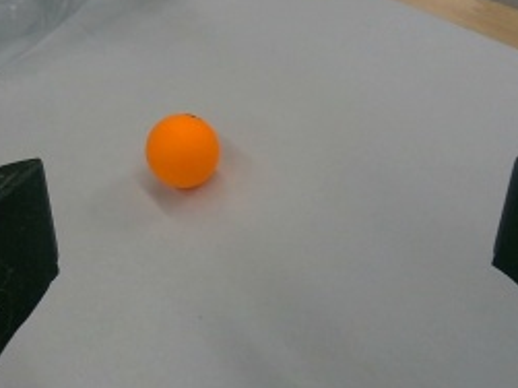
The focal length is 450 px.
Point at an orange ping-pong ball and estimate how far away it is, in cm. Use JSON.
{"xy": [180, 141], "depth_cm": 23.0}
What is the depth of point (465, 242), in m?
0.22
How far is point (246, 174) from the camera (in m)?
0.26
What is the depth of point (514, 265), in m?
0.08
